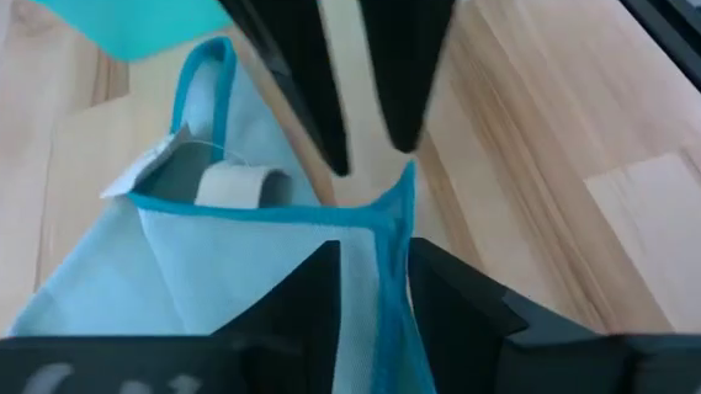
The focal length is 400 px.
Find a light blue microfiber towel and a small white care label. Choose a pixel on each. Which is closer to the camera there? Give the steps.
Light blue microfiber towel: at (176, 262), depth ~ 14.7 cm
Small white care label: at (157, 154), depth ~ 16.8 cm
Depths: 14.7 < 16.8
Closer to the camera: light blue microfiber towel
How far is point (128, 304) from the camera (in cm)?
15.5
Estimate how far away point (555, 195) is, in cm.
14.1
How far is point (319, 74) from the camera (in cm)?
9.9
